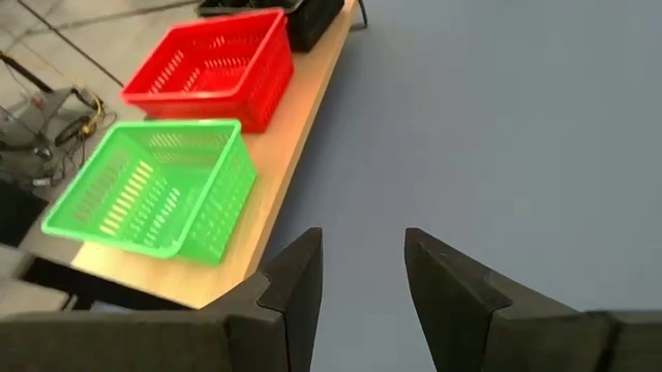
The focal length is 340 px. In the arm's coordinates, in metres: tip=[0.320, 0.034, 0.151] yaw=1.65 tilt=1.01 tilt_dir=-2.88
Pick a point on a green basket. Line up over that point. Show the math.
Green basket: pixel (152, 199)
Where the gripper would land: (413, 345)
Gap right in the picture ≈ -0.218 m
Gap up in the picture ≈ 0.130 m
Picture right, in the arm's axes = (cos(yaw), sin(yaw)) = (cos(1.65), sin(1.65)) = (-0.079, 0.997)
Picture up, in the arm's axes = (-sin(yaw), cos(yaw)) = (-0.997, -0.079)
Move = gap right × picture right + gap up × picture up = -0.218 × (-0.079, 0.997) + 0.130 × (-0.997, -0.079) = (-0.112, -0.228) m
New position = tip + move = (0.320, 0.034) + (-0.112, -0.228) = (0.208, -0.194) m
Distance to move = √((-0.112)² + (-0.228)²) = 0.254 m
Lined up before the move (within 0.02 m)? 0.254 ≥ 0.02, so no
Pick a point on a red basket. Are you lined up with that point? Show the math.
Red basket: pixel (217, 70)
Where the gripper would land: (413, 345)
Gap right in the picture ≈ -0.166 m
Gap up in the picture ≈ 0.275 m
Picture right, in the arm's axes = (cos(yaw), sin(yaw)) = (cos(1.65), sin(1.65)) = (-0.079, 0.997)
Picture up, in the arm's axes = (-sin(yaw), cos(yaw)) = (-0.997, -0.079)
Move = gap right × picture right + gap up × picture up = -0.166 × (-0.079, 0.997) + 0.275 × (-0.997, -0.079) = (-0.261, -0.187) m
New position = tip + move = (0.320, 0.034) + (-0.261, -0.187) = (0.059, -0.153) m
Distance to move = √((-0.261)² + (-0.187)²) = 0.321 m
Lined up (within 0.02 m)? 0.321 ≥ 0.02, so no
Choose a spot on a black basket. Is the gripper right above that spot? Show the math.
Black basket: pixel (304, 20)
Where the gripper would land: (413, 345)
Gap right in the picture ≈ -0.057 m
Gap up in the picture ≈ 0.290 m
Picture right, in the arm's axes = (cos(yaw), sin(yaw)) = (cos(1.65), sin(1.65)) = (-0.079, 0.997)
Picture up, in the arm's axes = (-sin(yaw), cos(yaw)) = (-0.997, -0.079)
Move = gap right × picture right + gap up × picture up = -0.057 × (-0.079, 0.997) + 0.290 × (-0.997, -0.079) = (-0.285, -0.080) m
New position = tip + move = (0.320, 0.034) + (-0.285, -0.080) = (0.035, -0.046) m
Distance to move = √((-0.285)² + (-0.080)²) = 0.296 m
Lined up (within 0.02 m)? 0.296 ≥ 0.02, so no
